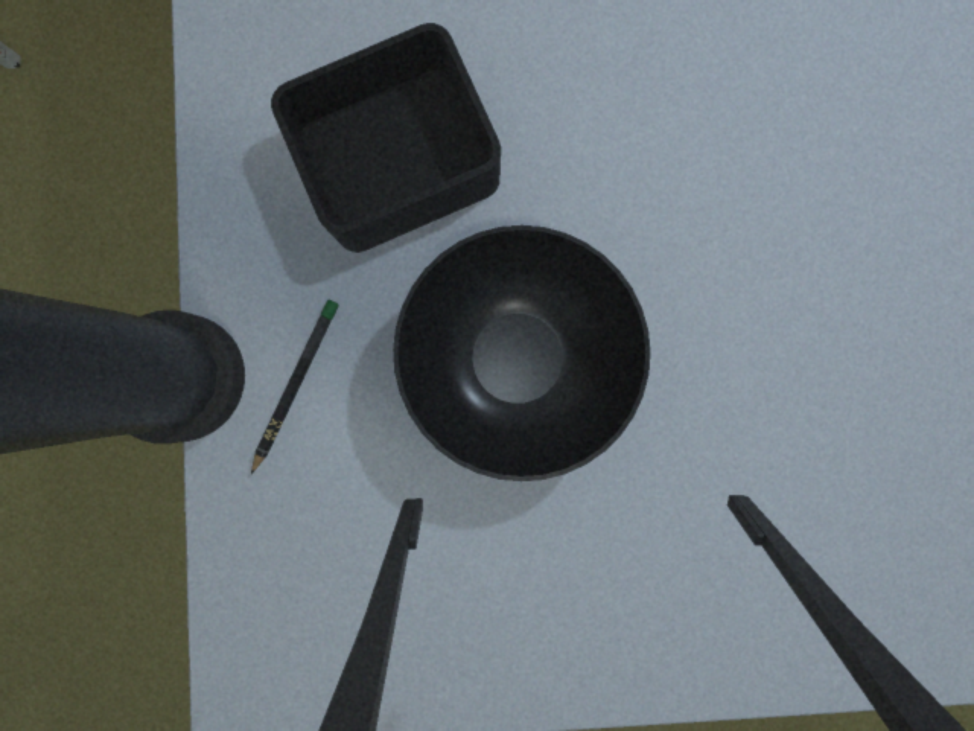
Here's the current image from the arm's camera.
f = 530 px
Should you shift left or right to be lined up with the surface at (594,213)?
=> right
Hey, is the hand aimed at the bowl at pixel (521,354) to within about 0.01 meters? Write 1 for yes and 0 for no.
=> 0
The pencil at pixel (294,383) sideways from the fingers: how far (m)?
=> 0.159 to the left
In this camera frame, is the tray at pixel (390,137) above or below where the gripper is pointing, i.e. should it move up or down?
=> up
